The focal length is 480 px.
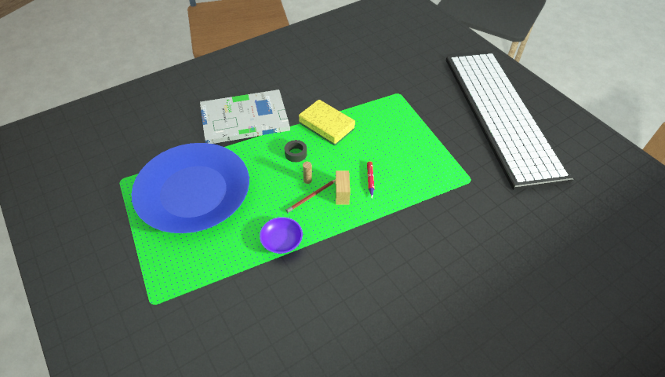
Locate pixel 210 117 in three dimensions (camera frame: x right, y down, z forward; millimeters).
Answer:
(-275, -160, 1079)

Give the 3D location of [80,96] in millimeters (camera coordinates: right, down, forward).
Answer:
(-1330, -486, 2521)

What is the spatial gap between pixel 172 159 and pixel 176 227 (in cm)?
17.7

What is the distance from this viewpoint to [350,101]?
114.1 cm

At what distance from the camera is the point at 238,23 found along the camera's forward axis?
85.09 inches

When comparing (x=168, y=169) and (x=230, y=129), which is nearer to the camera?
(x=168, y=169)

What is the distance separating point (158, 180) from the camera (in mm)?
970

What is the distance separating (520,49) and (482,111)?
1715 mm

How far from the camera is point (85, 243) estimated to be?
2.905 ft

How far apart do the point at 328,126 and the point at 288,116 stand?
0.369ft

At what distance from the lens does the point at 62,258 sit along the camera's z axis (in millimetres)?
865

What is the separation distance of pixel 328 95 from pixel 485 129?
1.221ft

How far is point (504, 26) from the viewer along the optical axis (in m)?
2.184

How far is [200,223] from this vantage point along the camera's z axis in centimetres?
90.0

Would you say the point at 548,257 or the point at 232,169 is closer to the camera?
the point at 548,257

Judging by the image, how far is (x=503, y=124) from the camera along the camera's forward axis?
3.551ft

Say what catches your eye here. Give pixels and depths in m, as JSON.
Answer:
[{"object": "keyboard", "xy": [507, 122], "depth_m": 1.081}, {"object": "sponge", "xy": [326, 122], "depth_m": 1.054}, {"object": "plate", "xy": [190, 188], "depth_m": 0.964}]

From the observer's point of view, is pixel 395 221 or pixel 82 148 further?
pixel 82 148
